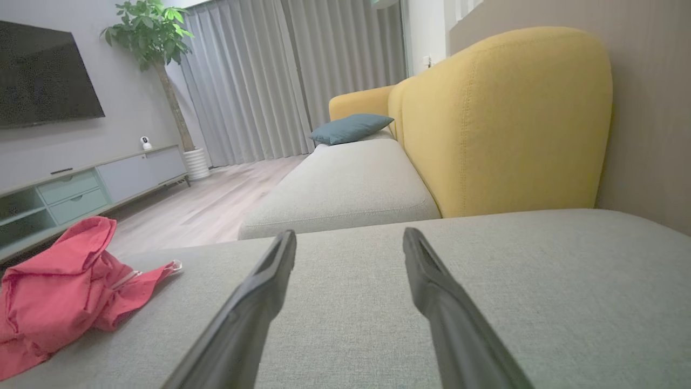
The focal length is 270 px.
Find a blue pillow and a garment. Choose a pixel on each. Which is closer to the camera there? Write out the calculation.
Blue pillow: pixel (346, 130), depth ≈ 172.1 cm
Garment: pixel (70, 292), depth ≈ 30.8 cm
Depths: 30.8 < 172.1
Answer: garment
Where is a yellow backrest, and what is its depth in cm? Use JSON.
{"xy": [507, 107], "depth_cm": 49.9}
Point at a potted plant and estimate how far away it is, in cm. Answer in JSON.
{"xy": [149, 33], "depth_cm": 269.4}
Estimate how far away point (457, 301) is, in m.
0.075
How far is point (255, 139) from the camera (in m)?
3.920
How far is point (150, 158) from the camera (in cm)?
255.5
